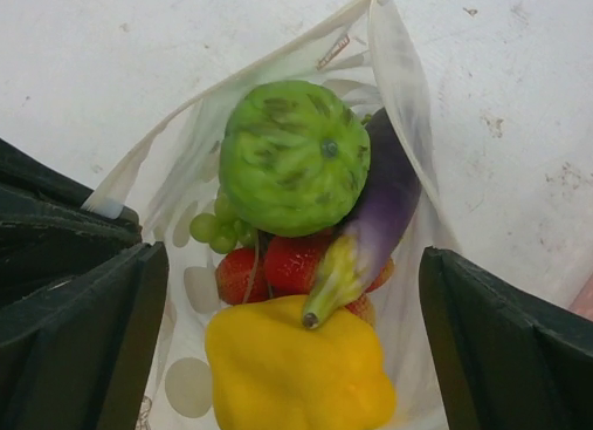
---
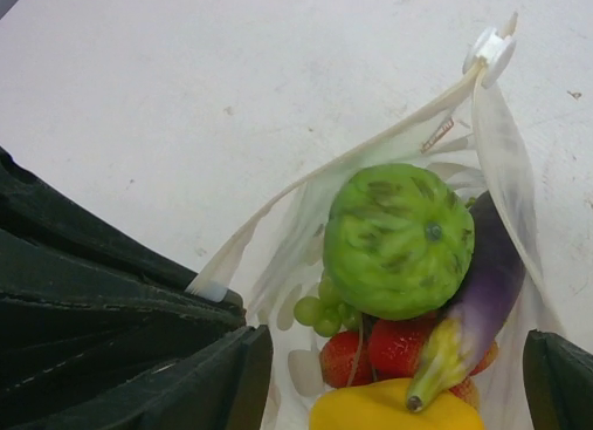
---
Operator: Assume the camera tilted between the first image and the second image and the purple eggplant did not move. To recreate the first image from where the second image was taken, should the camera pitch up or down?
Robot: down
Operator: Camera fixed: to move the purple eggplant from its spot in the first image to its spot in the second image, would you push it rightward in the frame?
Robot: yes
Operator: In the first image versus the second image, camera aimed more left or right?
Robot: right
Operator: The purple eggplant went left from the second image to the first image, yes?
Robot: yes
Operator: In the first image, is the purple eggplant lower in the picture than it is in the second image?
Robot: no
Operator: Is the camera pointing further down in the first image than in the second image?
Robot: yes
